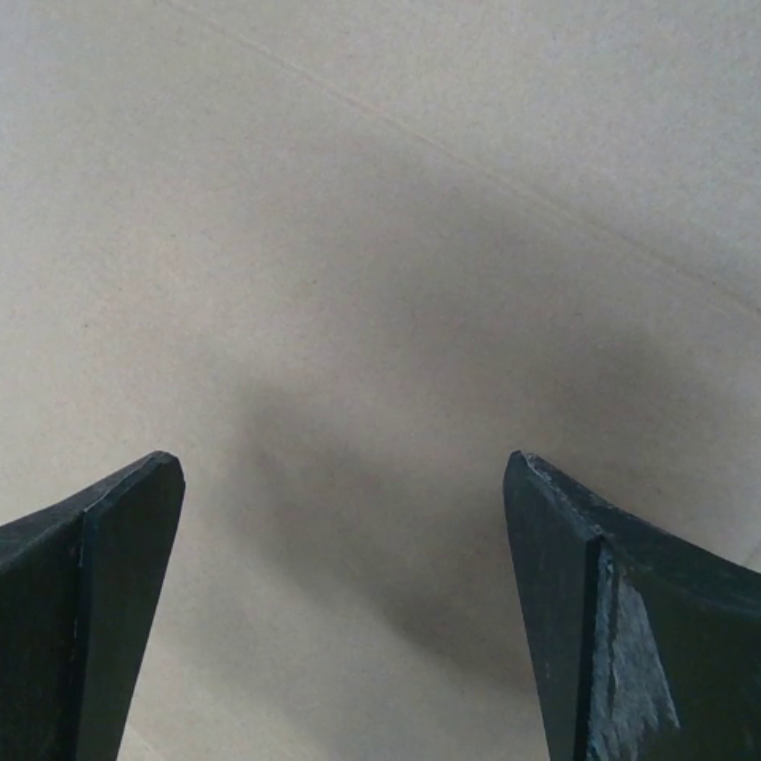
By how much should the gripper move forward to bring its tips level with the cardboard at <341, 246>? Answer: It's 2 inches.
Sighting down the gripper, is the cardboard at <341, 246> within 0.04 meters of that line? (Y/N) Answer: Y
